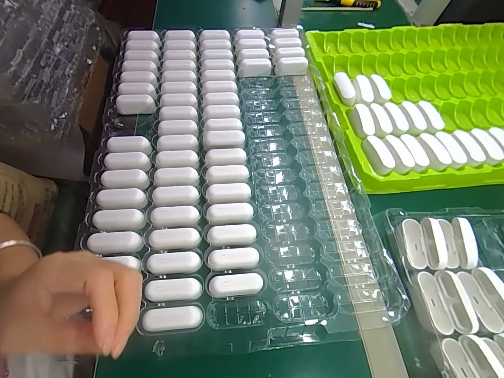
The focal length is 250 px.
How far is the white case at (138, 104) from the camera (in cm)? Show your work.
Edge pixels: (115, 105), (155, 104)
Physical size ≈ 6.9 cm
Apparent size = √((155 - 115)² + (105 - 104)²) = 40 px
Distance = focal length · physical size / apparent size = 250 · 6.9 / 40 = 43.1 cm
